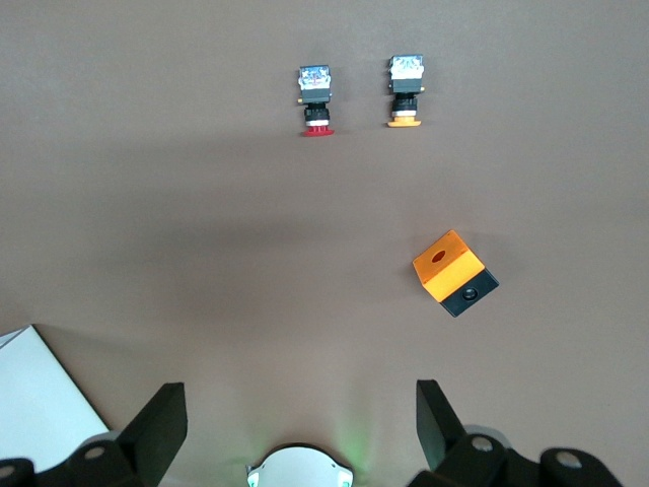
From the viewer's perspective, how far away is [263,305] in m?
0.583

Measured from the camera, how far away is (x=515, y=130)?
19.08 inches

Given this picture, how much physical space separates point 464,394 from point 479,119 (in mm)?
429

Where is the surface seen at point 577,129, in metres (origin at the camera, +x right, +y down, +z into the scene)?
(0.311, -0.144, 0.483)

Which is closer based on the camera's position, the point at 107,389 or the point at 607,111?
the point at 607,111

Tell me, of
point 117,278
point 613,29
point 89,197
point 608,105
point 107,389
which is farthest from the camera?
point 107,389

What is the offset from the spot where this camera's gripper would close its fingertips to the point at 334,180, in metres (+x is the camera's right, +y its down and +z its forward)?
(0.020, -0.144, 0.348)

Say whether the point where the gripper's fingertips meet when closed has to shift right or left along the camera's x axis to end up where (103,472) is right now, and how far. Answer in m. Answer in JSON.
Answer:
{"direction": "left", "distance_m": 0.045}

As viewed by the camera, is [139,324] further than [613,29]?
Yes

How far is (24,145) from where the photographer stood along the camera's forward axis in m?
0.503

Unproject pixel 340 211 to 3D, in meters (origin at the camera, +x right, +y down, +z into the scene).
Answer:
(0.018, -0.045, 0.528)

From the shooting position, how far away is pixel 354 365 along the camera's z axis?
0.620m

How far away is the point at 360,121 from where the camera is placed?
19.08 inches

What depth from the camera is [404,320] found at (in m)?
0.588

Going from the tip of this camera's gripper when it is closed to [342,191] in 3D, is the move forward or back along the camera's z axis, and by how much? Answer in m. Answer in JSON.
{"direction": "forward", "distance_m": 0.354}

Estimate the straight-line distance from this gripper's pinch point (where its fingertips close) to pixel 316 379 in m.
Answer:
0.494

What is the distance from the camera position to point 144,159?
507 mm

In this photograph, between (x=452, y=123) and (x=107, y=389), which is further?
(x=107, y=389)

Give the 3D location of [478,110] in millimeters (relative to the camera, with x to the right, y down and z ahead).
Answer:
(185, -165, 477)

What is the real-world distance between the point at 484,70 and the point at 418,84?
8.7 cm

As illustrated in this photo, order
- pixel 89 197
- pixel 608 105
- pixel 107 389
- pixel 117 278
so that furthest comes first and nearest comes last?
pixel 107 389 → pixel 117 278 → pixel 89 197 → pixel 608 105

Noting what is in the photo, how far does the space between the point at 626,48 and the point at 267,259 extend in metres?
0.507

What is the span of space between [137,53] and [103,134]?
4.36 inches

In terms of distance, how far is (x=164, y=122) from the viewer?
1.604ft

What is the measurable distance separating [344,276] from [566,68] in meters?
0.376

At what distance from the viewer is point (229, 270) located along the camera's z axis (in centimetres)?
56.3

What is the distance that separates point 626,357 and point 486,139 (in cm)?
42.3
